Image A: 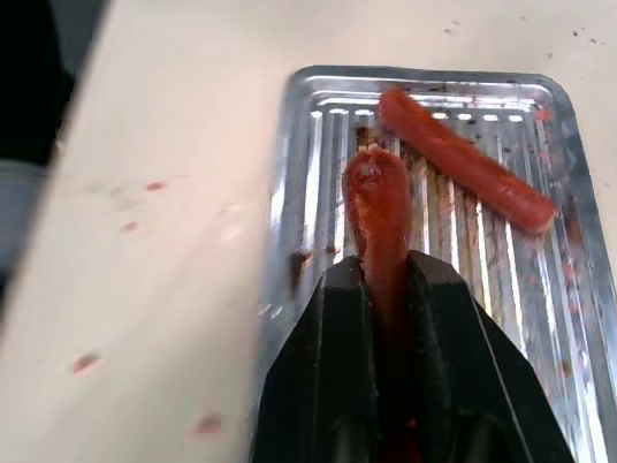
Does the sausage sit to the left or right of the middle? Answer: right
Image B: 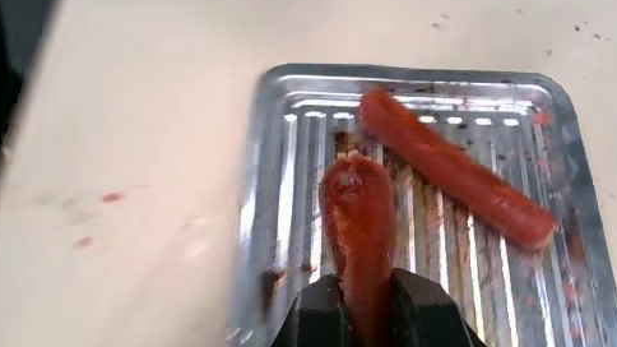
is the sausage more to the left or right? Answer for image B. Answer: right
